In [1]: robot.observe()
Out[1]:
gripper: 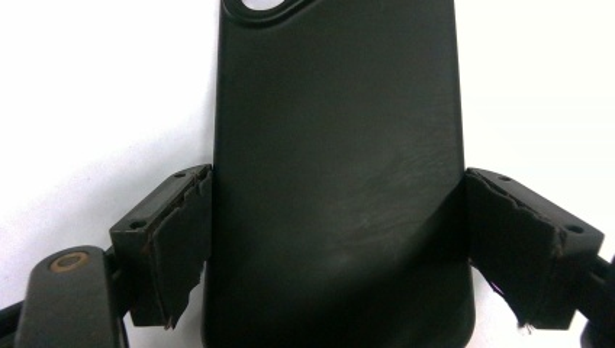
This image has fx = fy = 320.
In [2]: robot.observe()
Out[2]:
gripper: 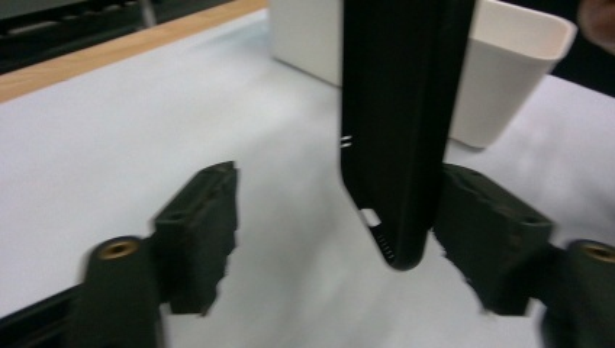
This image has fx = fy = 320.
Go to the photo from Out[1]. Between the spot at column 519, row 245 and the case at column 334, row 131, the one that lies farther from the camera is the case at column 334, row 131.
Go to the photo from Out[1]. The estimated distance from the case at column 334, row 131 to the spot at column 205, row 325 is 6.6 centimetres.
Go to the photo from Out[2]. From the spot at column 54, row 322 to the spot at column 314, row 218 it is 17.8 centimetres.
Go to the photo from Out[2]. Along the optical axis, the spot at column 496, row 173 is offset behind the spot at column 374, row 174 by 13.9 centimetres.
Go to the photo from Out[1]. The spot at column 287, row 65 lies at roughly 9.6 centimetres from the camera.
